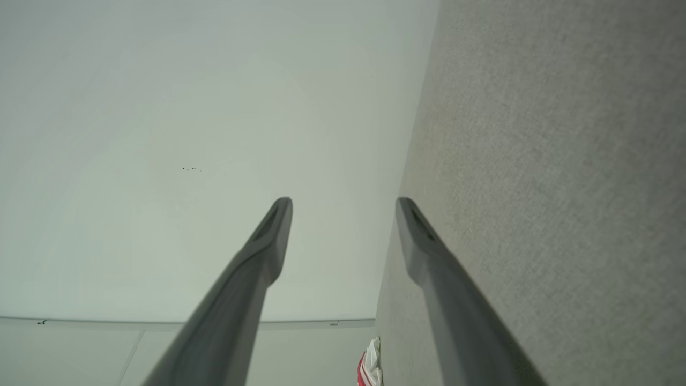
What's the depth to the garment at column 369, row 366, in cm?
Roughly 59.8 cm.

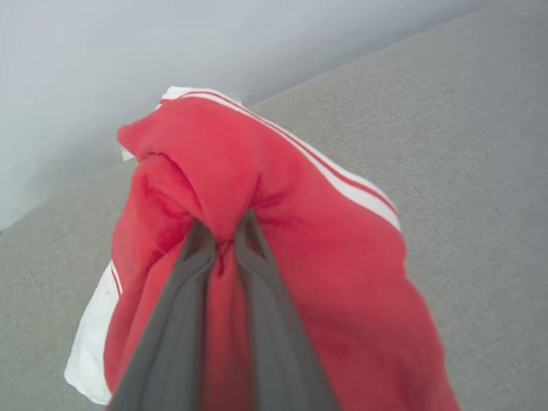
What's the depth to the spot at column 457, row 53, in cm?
Roughly 38.9 cm.

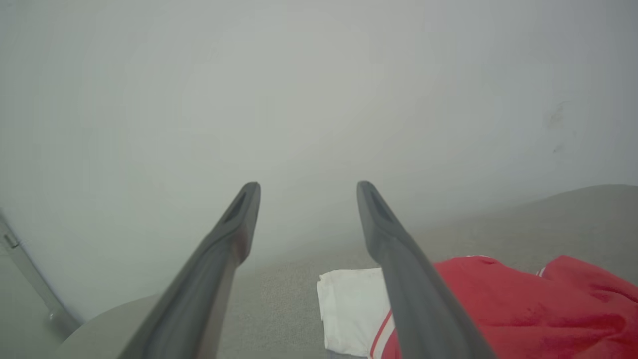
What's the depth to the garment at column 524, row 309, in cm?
Roughly 22.1 cm.

